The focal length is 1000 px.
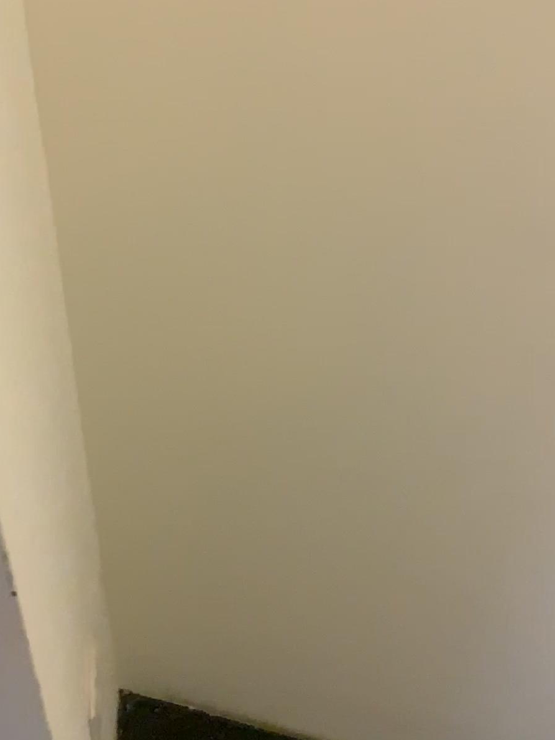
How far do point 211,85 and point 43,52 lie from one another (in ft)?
0.45

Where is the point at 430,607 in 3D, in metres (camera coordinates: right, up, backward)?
(0.18, -0.28, -1.17)

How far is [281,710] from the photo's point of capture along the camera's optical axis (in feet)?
4.74

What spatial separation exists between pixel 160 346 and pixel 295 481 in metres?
0.22

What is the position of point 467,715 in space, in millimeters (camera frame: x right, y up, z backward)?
(247, -448, -1311)

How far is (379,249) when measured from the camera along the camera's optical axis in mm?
831

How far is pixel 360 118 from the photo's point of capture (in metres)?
0.75

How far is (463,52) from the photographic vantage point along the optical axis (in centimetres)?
69

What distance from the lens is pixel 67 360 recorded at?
3.29 feet

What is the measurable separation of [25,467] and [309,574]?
552mm

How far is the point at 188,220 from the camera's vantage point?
0.86 m

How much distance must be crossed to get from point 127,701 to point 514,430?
854mm

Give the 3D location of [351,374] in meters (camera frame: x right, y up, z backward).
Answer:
(0.07, 0.00, -0.94)

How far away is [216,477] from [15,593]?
0.49m

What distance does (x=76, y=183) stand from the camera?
869mm

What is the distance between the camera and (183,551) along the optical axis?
123 centimetres

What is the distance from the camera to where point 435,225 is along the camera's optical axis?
31.4 inches
